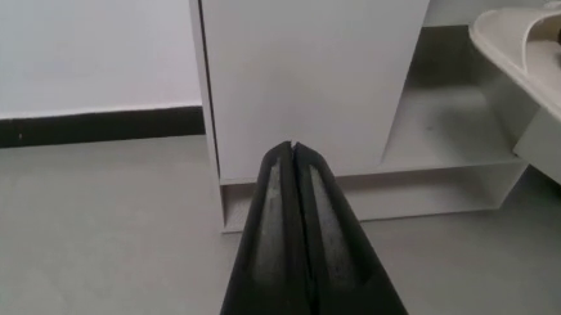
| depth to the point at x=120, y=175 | 0.817 m |
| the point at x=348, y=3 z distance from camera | 0.476 m |
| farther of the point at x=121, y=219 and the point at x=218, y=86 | the point at x=121, y=219 |
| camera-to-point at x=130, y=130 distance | 0.864 m |
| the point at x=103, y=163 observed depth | 0.833 m |
